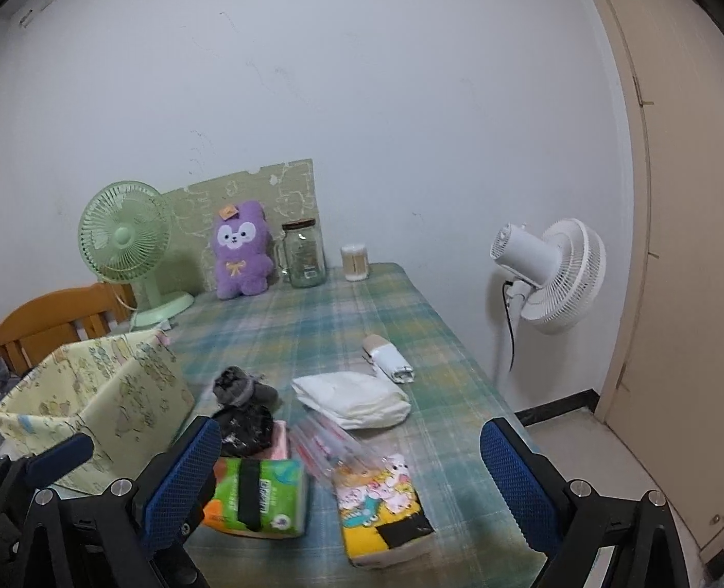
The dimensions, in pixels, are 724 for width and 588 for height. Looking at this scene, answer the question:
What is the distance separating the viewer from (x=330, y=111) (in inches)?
25.90

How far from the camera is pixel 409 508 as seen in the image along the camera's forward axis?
0.15m

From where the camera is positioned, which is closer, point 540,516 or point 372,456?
point 540,516

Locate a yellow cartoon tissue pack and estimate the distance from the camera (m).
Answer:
(384, 505), 0.157 m

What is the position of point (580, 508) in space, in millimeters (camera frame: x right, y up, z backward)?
(54, -49, -49)

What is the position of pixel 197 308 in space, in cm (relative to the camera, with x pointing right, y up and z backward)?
(-36.4, -2.4, -63.9)

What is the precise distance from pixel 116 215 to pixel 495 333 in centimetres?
101.2

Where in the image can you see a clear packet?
[324, 447]

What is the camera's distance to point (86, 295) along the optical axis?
2.191ft

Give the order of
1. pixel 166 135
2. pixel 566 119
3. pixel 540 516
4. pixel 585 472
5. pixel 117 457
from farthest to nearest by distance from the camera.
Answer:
pixel 585 472 → pixel 566 119 → pixel 166 135 → pixel 117 457 → pixel 540 516

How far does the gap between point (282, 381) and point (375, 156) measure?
573 millimetres

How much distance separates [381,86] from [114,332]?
85.4 centimetres

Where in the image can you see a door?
(687,232)

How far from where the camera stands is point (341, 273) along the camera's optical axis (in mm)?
735

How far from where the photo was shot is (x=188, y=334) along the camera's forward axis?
1.659ft

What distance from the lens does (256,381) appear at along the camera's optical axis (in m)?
0.27

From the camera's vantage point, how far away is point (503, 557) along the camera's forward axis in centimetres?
12.5

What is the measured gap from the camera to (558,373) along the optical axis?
99.6 cm

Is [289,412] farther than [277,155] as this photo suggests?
No

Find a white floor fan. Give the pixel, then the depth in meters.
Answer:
[549,273], 0.620 meters

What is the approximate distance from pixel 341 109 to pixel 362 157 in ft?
0.43
